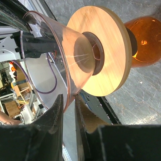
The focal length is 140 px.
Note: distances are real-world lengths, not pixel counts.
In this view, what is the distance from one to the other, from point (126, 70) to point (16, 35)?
0.394m

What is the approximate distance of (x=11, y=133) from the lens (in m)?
0.032

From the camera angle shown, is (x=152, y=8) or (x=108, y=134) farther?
(x=152, y=8)

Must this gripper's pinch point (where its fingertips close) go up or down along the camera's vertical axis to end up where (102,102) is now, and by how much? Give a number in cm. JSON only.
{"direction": "down", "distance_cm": 4.7}

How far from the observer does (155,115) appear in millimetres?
304

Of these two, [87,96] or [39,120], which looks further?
[87,96]

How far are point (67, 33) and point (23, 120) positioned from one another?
1066 mm

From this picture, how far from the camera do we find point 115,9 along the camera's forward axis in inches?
12.07

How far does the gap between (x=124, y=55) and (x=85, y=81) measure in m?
0.052

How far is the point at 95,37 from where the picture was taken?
0.177 meters

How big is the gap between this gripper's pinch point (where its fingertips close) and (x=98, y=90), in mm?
64

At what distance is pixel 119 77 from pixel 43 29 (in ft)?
0.339

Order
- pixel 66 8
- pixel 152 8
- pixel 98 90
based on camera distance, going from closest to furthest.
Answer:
pixel 98 90 → pixel 152 8 → pixel 66 8

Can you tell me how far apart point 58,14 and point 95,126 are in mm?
484

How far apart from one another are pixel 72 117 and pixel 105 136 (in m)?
0.597

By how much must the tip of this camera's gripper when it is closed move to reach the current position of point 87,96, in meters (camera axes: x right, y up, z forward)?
(0.034, -0.033, 0.326)

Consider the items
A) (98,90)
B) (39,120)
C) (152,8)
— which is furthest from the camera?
(152,8)

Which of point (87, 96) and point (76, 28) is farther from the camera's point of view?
point (87, 96)

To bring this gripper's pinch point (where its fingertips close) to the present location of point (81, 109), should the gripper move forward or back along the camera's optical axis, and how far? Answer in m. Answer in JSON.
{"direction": "back", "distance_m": 0.047}

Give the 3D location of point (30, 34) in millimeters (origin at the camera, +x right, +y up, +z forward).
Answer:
(-59, 54, 168)

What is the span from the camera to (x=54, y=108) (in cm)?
10.4

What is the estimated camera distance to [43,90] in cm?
18.3

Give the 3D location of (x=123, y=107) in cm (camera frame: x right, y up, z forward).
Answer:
(10.6, -6.7, 36.8)

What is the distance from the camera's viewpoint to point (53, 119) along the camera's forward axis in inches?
3.32

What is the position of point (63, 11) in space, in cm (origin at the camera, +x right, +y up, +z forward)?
(-5.5, 21.9, 45.3)

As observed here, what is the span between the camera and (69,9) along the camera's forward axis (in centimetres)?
42.7

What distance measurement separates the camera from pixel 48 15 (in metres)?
0.534
